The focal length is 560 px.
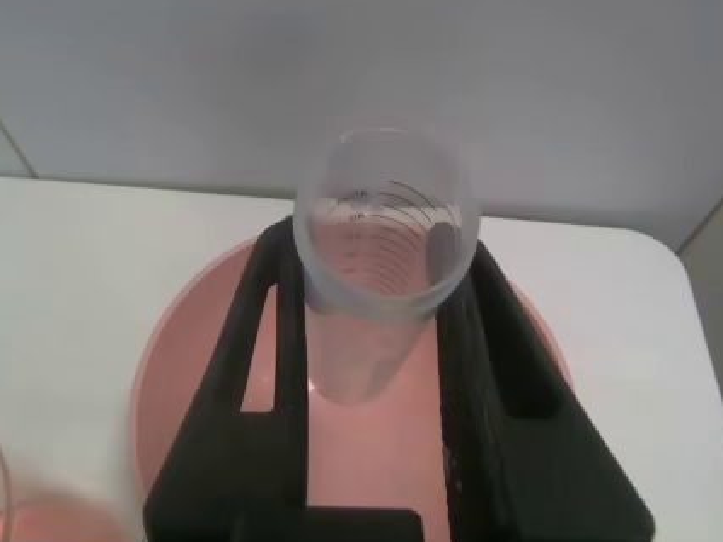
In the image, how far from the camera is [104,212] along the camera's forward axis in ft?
1.047

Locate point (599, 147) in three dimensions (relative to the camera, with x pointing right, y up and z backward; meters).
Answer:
(0.119, 0.062, -0.287)

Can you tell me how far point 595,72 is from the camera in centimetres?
25.0

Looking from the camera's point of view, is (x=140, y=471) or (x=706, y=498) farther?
(x=706, y=498)

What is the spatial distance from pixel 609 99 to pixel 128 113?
239 millimetres

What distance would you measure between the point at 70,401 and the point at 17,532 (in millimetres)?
58

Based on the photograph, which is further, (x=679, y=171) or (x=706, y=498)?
(x=679, y=171)

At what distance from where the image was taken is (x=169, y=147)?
304 mm

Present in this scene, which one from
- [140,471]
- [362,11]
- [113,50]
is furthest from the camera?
[113,50]

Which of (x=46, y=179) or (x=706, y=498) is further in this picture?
(x=46, y=179)

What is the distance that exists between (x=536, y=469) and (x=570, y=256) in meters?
0.260

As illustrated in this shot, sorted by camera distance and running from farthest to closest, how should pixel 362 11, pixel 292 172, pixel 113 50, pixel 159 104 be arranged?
pixel 292 172
pixel 159 104
pixel 113 50
pixel 362 11

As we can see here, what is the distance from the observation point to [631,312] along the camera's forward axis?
0.296 metres

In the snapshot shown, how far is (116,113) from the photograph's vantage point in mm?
285

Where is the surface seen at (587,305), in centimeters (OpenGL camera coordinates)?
(11.7, -1.8, -29.7)

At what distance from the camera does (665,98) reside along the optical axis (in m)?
0.260

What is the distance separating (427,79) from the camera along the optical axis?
0.842ft

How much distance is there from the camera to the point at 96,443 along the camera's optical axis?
24.5 centimetres

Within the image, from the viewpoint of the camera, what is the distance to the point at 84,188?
1.078ft

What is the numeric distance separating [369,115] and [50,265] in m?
0.194

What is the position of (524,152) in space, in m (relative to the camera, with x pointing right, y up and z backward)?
(0.083, 0.061, -0.291)

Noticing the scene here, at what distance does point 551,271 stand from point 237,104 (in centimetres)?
18.9

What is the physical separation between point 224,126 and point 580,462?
0.258 meters
